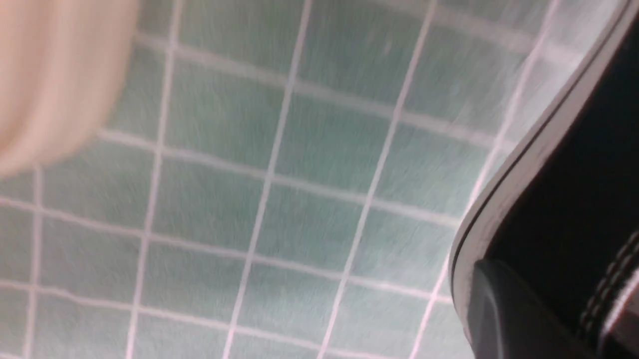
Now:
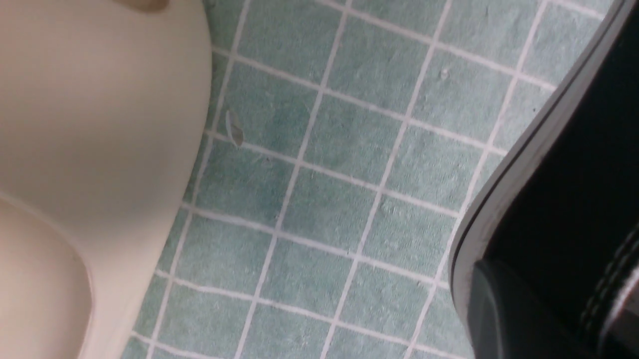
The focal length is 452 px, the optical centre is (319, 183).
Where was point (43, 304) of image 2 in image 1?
out of view
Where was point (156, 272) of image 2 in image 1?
out of view
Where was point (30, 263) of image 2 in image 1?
out of view
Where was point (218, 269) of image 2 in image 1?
out of view
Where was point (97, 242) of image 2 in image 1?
out of view
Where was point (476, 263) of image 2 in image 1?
on the gripper
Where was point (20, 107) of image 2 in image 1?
out of view
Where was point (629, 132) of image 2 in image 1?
on the gripper
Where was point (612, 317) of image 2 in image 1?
on the gripper
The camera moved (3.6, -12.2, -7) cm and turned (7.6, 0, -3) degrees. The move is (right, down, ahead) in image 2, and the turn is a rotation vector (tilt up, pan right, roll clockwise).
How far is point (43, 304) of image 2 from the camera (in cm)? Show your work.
Same point in image 1: out of view, so can't triangulate
Depth ~ 23.0 cm
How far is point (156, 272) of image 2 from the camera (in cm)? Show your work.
Same point in image 1: out of view, so can't triangulate
Depth ~ 25.2 cm
